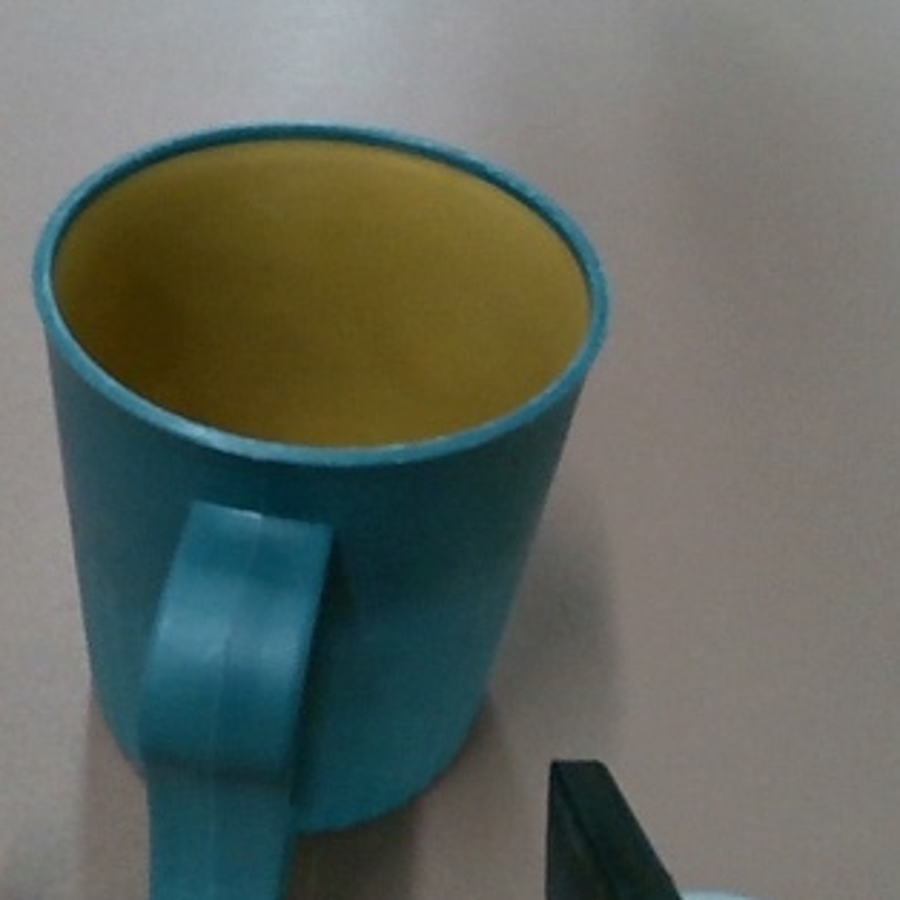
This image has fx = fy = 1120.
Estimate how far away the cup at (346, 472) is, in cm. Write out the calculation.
Physical size ≈ 11.4 cm
Edges: (296, 127), (396, 807)
Apparent size = sqrt((396 - 296)^2 + (807 - 127)^2) = 687 px
Distance = focal length * physical size / apparent size = 1120 * 11.4 / 687 = 18.6 cm
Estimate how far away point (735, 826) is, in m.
0.192
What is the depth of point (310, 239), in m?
0.193
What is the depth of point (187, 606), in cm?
12.3
